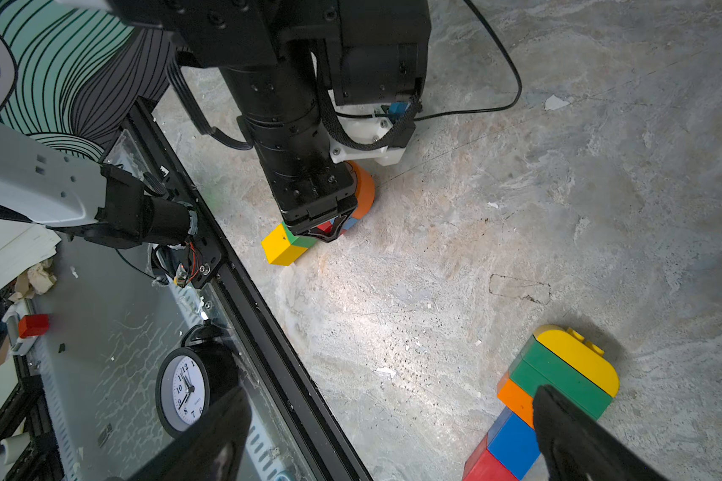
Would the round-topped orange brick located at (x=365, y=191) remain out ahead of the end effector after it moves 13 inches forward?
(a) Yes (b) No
b
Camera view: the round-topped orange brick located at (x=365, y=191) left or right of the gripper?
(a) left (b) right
a
